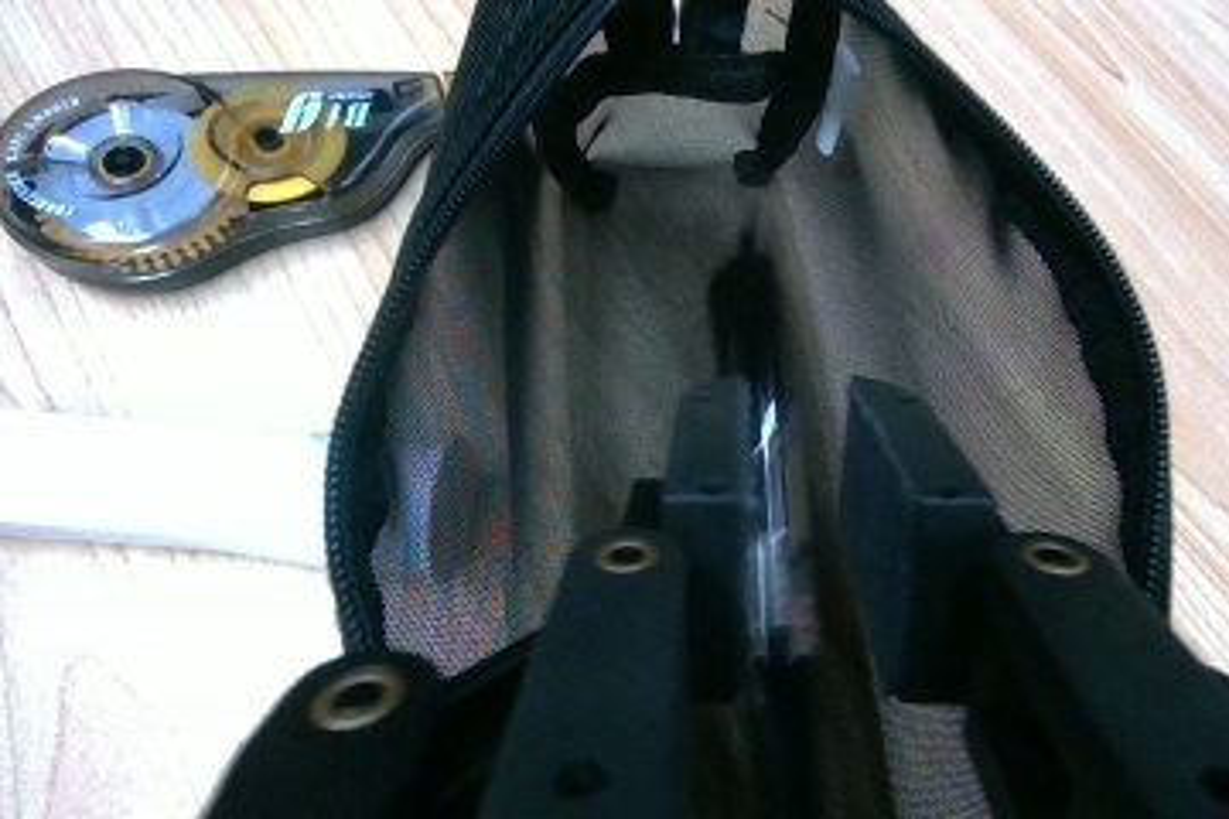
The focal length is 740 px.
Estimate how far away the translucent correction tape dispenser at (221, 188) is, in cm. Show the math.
Real size ≈ 4.3 cm
Opposite edges: (221, 76), (221, 267)
Apparent size = 267 - 76 = 191 px
Depth = focal length × real size / apparent size = 740 × 4.3 / 191 = 16.7 cm
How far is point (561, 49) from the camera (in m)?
0.095
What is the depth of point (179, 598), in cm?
13.6
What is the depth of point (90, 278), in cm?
15.1
